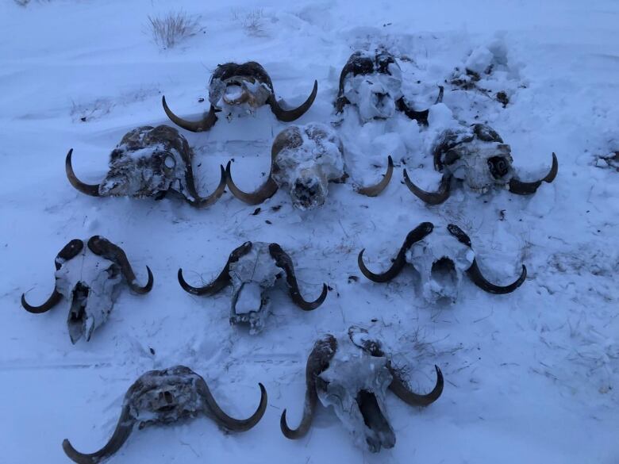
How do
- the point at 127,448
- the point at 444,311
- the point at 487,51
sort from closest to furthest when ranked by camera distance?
the point at 127,448 → the point at 444,311 → the point at 487,51

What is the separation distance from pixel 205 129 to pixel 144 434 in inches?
115

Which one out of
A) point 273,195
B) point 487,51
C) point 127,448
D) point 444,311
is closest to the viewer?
point 127,448

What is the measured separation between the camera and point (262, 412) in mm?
2887

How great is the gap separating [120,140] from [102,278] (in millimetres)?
1814

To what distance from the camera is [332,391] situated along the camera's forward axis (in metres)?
2.92

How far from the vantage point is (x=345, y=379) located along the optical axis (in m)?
2.93

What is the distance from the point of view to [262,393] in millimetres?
2900

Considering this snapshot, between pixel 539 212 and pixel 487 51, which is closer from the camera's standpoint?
pixel 539 212

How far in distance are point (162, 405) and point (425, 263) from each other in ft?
6.78

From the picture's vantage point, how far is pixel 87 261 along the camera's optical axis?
358 cm

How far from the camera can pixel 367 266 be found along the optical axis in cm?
383

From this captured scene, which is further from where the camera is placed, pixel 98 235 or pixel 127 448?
pixel 98 235

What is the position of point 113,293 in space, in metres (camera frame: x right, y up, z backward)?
(-1.54, -0.49, -3.69)

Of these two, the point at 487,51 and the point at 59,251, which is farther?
the point at 487,51

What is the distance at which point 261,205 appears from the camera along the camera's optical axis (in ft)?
14.1

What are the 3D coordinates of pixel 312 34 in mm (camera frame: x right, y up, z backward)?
(35, 2480, -5891)

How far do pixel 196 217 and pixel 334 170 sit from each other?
132 centimetres

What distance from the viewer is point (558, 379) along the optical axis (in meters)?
3.18

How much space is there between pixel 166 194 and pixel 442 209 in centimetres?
251

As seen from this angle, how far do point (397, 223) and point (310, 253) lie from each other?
2.68 feet

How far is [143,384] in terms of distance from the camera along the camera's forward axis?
2.99 metres

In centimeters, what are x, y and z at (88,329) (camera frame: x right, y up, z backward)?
(-158, -70, -336)
